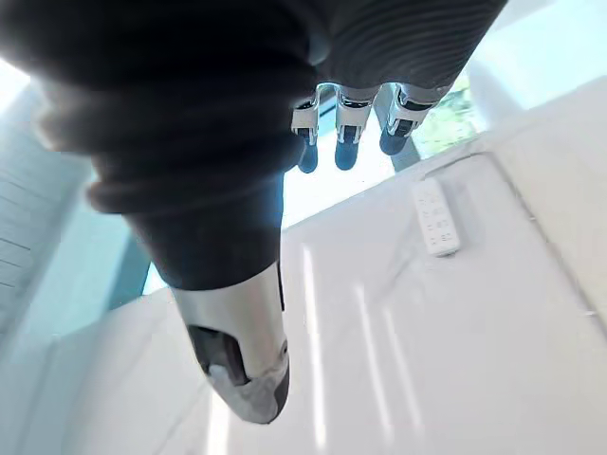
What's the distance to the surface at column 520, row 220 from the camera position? 60.3 cm.
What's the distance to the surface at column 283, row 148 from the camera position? 5.5 cm.
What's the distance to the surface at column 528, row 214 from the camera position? 59.6 cm.
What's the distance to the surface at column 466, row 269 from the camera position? 62.6 cm.
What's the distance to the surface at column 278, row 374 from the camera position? 7.4 cm.
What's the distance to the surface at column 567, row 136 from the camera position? 59.4 cm.
